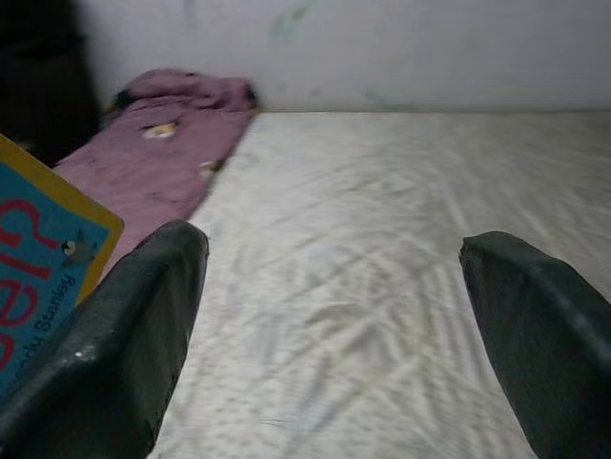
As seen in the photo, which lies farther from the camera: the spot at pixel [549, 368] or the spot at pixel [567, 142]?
the spot at pixel [567, 142]
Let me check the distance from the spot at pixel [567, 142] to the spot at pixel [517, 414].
about 1268 millimeters
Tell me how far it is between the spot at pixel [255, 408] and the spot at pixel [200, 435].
about 69 millimeters
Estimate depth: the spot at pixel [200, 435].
about 455 millimeters
